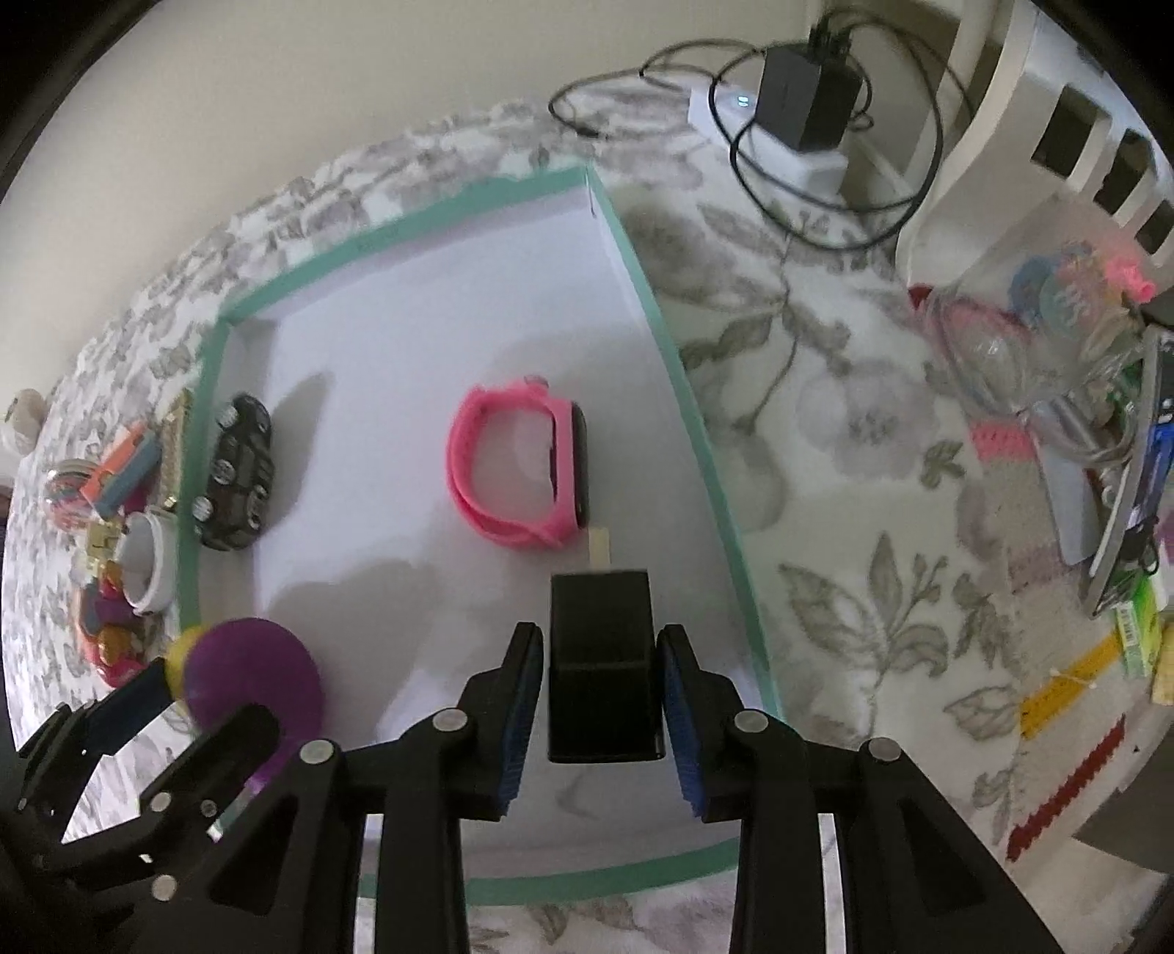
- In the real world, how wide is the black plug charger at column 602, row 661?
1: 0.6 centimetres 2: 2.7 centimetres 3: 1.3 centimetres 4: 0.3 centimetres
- 2
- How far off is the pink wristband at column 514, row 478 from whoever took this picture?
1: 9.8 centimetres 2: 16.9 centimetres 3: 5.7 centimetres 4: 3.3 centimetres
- 2
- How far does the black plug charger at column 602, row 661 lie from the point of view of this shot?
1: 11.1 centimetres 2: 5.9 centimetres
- 1
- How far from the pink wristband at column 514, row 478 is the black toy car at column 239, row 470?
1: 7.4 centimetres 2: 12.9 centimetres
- 2
